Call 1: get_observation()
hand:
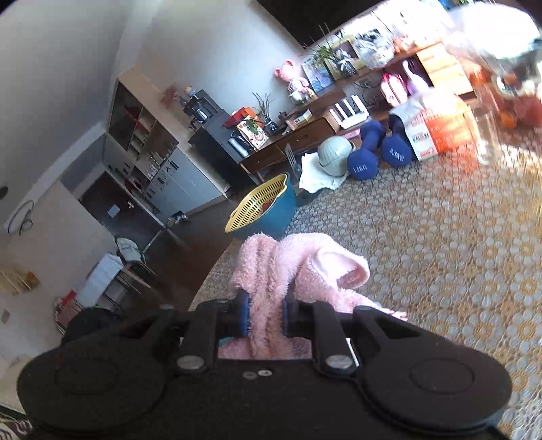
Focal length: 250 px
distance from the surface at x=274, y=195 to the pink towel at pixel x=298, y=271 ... 0.51 m
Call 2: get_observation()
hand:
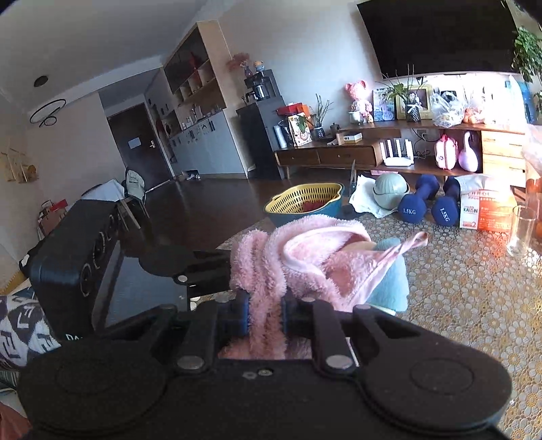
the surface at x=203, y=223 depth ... 2.30 m
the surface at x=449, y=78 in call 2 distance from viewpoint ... 1.13 m
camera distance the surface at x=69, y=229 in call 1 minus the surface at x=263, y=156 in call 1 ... 0.77 m
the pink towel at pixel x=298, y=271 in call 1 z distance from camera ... 0.13 m
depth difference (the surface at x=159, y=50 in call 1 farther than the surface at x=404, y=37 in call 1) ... 1.08 m
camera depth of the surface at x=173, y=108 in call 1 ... 2.61 m
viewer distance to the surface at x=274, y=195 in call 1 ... 0.62 m
